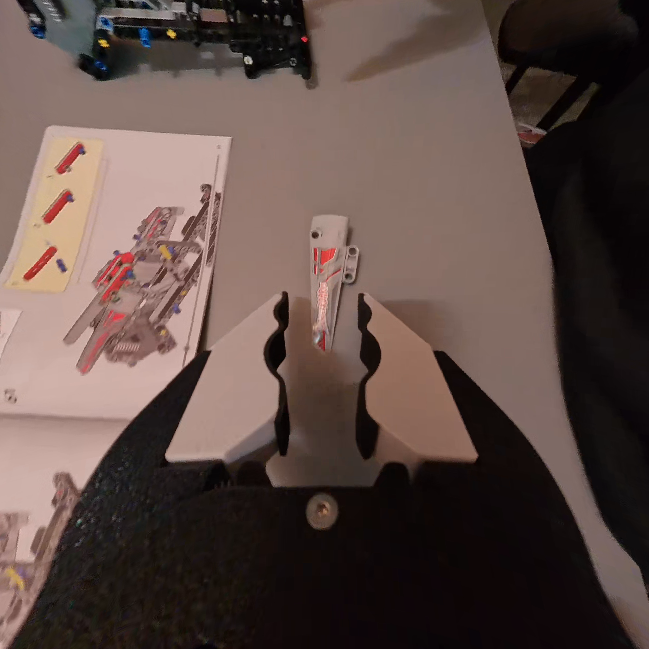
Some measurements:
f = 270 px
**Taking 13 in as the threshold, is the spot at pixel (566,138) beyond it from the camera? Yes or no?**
no

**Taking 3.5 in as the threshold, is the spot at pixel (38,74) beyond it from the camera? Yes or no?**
yes

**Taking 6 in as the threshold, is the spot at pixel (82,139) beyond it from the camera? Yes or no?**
yes

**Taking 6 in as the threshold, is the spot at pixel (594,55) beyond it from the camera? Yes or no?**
yes

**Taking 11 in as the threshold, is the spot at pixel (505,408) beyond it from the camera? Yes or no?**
no

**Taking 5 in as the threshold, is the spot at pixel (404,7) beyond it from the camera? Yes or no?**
yes

